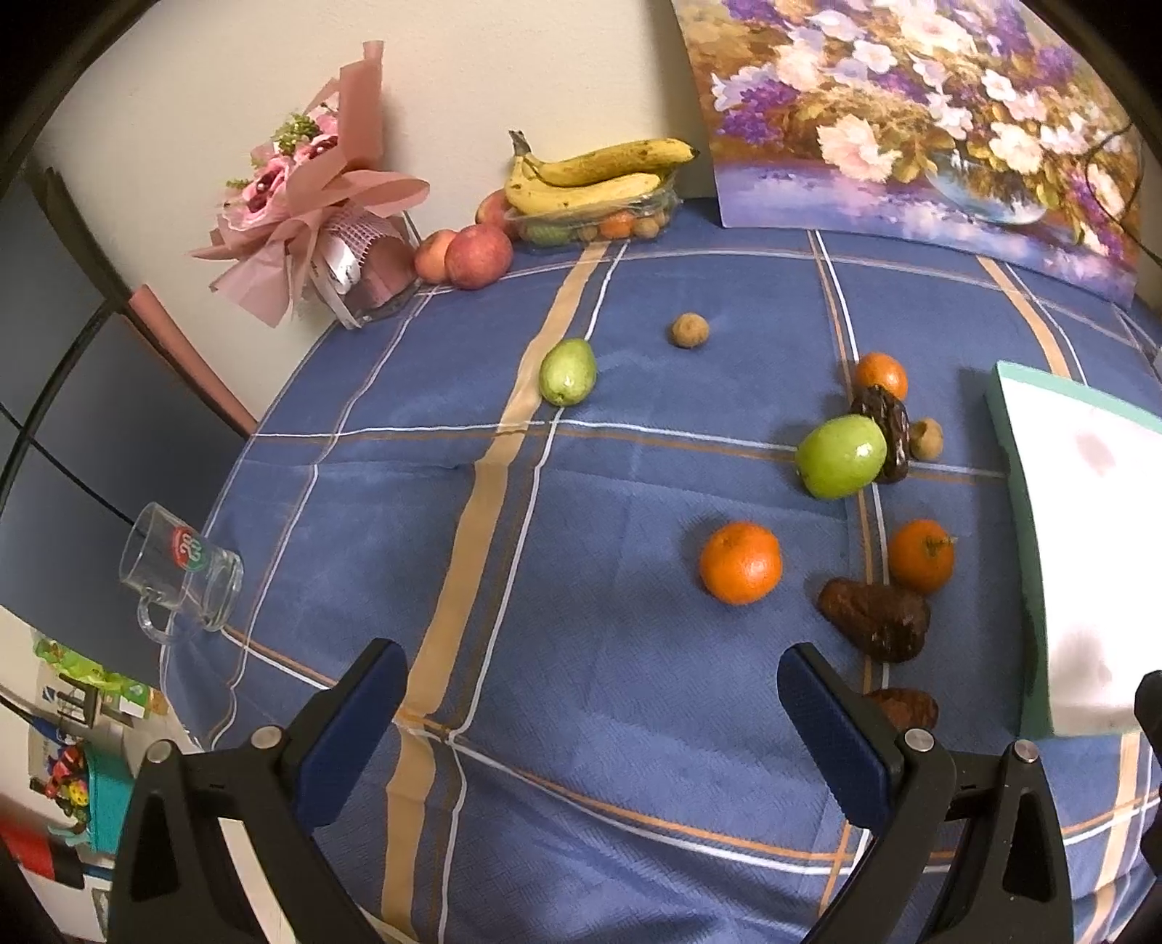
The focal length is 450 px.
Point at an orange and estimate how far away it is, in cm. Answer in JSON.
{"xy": [740, 565], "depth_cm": 18.3}
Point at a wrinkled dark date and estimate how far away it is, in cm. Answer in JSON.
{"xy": [873, 401], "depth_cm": 20.1}
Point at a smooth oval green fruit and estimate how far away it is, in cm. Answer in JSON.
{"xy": [841, 457], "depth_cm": 18.9}
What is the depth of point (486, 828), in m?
0.171
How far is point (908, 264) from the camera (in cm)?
28.6
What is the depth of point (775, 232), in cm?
35.6
